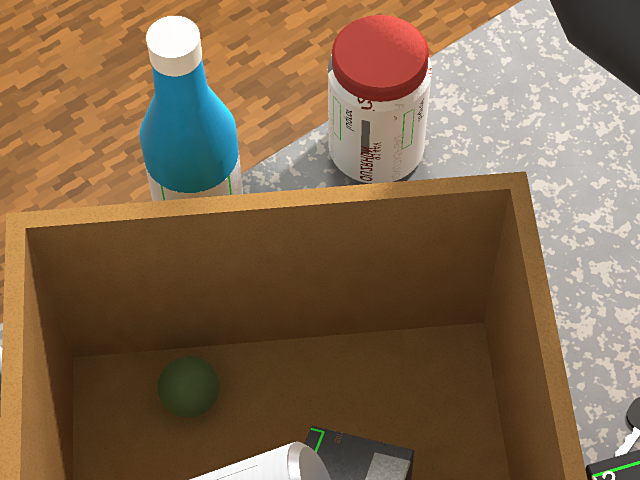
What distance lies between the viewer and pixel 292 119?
82.46 inches

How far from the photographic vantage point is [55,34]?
2.18 metres

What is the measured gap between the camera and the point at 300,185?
101.0 cm

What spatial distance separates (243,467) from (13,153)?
1.41 metres

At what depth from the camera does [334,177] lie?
1.01 m

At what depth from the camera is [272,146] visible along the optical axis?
207.0 centimetres

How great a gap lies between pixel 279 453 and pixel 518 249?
0.591 feet

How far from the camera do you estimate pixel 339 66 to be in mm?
922

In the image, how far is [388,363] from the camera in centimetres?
93.3

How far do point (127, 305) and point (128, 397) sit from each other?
0.243 ft

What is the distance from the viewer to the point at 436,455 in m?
0.90

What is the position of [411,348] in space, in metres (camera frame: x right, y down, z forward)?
(0.061, 0.073, 0.938)

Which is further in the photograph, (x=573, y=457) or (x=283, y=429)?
(x=283, y=429)

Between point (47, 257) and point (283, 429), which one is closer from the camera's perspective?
point (47, 257)

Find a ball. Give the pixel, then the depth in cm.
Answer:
[188, 386], 88.4 cm

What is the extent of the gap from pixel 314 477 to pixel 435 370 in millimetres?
204

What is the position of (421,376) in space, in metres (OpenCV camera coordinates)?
(0.067, 0.091, 0.928)

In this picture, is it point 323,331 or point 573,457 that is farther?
point 323,331
